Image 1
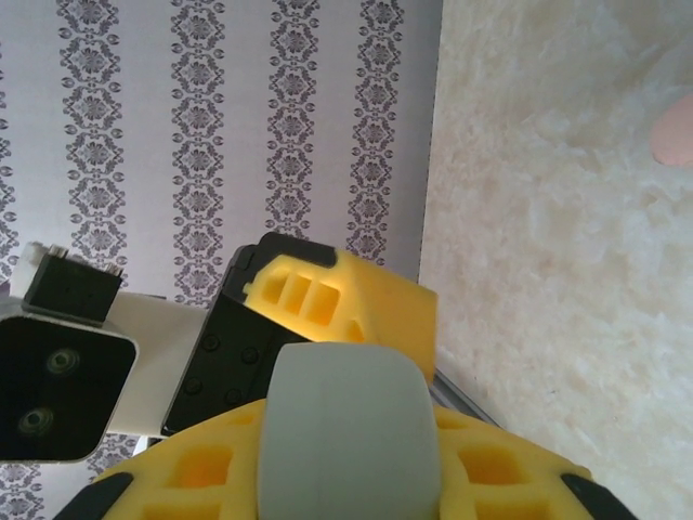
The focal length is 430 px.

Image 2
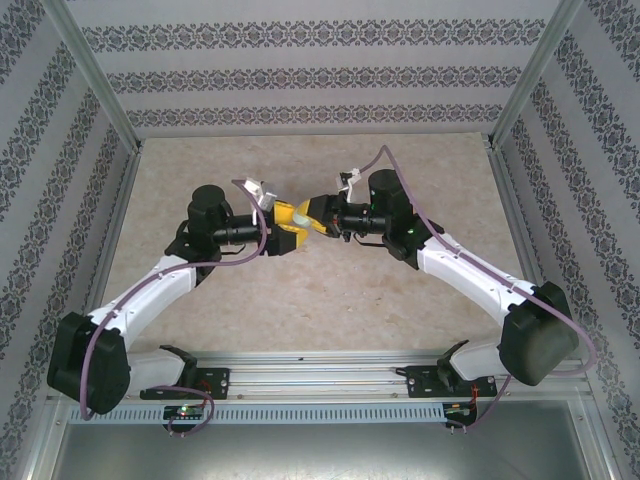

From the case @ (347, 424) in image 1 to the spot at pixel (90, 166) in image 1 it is 25.8 inches.
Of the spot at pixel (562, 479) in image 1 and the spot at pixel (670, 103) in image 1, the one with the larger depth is the spot at pixel (670, 103) in image 1.
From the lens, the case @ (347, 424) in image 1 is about 2.3 inches away.
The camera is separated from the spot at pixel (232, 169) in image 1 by 25.2 inches.
